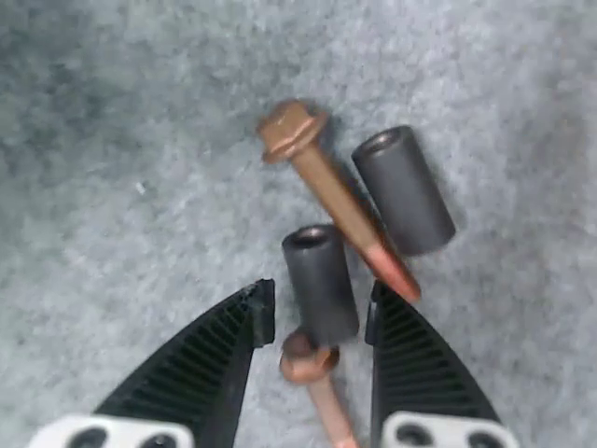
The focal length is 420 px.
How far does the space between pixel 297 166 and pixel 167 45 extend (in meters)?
0.047

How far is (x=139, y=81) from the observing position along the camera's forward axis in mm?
116

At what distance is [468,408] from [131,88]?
0.113 m

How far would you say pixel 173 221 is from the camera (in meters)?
0.130

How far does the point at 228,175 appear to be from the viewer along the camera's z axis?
126 millimetres

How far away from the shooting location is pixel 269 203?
0.130 meters

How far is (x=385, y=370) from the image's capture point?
93mm

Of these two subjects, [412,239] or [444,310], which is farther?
[444,310]

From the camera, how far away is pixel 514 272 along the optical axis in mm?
143

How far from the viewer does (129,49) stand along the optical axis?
11.3 centimetres

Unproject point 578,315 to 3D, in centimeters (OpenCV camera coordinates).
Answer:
(9.7, 3.2, 15.1)

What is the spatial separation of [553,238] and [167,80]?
0.426 ft

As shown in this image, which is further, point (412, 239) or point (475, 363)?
point (475, 363)

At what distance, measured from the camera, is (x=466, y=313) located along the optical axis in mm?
148

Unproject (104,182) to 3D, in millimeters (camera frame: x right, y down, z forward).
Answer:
(-60, -12, 125)

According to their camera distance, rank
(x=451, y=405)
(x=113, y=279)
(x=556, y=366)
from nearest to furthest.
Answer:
1. (x=451, y=405)
2. (x=113, y=279)
3. (x=556, y=366)

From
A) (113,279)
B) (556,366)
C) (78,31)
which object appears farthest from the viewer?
(556,366)

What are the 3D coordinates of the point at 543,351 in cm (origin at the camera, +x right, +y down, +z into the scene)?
(8.7, 4.7, 15.5)

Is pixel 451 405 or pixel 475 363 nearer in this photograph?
pixel 451 405

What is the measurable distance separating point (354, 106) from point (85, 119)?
0.076 meters

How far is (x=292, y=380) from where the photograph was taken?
0.135m

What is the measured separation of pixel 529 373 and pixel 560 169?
0.078 meters

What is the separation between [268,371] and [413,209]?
81 millimetres
